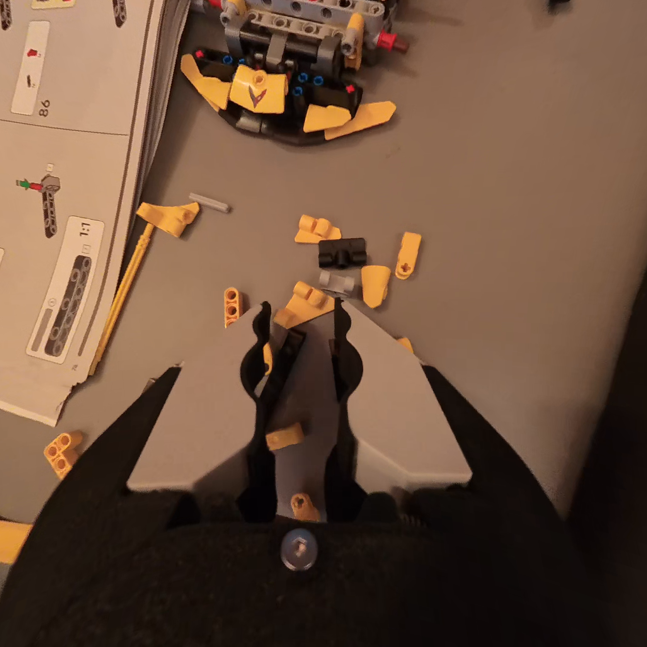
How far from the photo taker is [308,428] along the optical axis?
0.500ft

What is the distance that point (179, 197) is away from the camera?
17.4cm

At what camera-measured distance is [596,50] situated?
178 mm

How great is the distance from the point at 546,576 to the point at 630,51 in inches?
9.98

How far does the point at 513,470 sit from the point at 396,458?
2.4cm

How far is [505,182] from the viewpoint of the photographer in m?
0.168

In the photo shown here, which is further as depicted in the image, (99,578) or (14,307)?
(14,307)

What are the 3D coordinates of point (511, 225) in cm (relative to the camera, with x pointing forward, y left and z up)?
(16.5, -9.4, 4.9)

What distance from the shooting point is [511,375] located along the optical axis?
15.4 centimetres

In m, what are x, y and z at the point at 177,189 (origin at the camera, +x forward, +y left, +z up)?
(0.175, 0.083, 0.075)

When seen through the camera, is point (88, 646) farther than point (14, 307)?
No

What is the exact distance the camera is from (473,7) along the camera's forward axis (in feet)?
0.605

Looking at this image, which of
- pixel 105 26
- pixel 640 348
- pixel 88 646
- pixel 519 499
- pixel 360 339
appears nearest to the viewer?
pixel 88 646

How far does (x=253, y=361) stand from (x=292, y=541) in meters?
0.057

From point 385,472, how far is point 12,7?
315 mm

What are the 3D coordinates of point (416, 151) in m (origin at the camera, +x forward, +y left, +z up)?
(0.173, -0.049, 0.091)

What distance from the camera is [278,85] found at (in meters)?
0.146

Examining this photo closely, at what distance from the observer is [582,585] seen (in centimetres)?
5.1

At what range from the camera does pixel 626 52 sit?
177mm

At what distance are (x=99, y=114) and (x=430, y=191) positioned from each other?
18.3 centimetres

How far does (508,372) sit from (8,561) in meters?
0.260

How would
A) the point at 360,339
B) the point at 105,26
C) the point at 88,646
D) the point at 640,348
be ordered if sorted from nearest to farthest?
1. the point at 88,646
2. the point at 360,339
3. the point at 640,348
4. the point at 105,26
